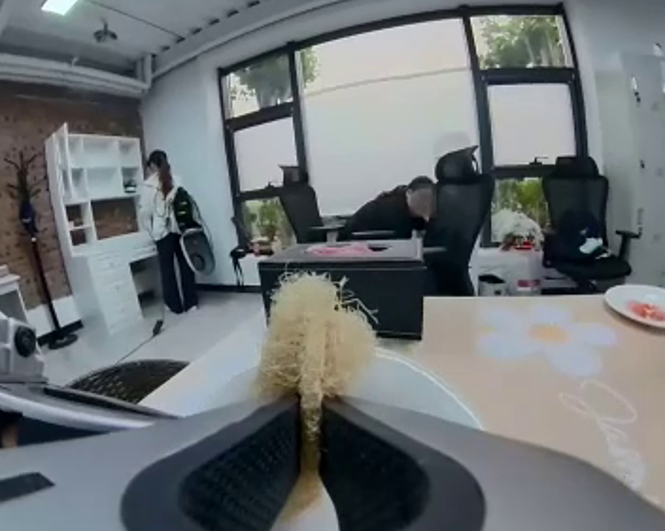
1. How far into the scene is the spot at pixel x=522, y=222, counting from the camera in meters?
Around 2.14 m.
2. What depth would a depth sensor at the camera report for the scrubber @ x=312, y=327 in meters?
It's roughly 0.10 m from the lens.
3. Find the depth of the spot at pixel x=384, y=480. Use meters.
Approximately 0.07 m.
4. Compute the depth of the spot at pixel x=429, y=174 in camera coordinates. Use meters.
Maybe 2.39 m.
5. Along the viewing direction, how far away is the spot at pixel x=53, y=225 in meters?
Maybe 1.98 m.
